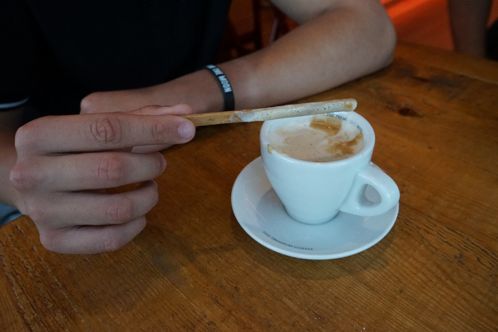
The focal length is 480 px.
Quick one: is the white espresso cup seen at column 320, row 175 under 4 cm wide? no
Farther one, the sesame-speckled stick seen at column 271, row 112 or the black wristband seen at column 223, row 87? black wristband
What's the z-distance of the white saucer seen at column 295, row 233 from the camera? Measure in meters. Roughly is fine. 0.33
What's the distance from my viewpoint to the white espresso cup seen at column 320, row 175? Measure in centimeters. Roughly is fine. 30
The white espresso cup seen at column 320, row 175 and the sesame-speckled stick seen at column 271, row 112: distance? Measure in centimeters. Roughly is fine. 5
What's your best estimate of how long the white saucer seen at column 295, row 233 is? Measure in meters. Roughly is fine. 0.10
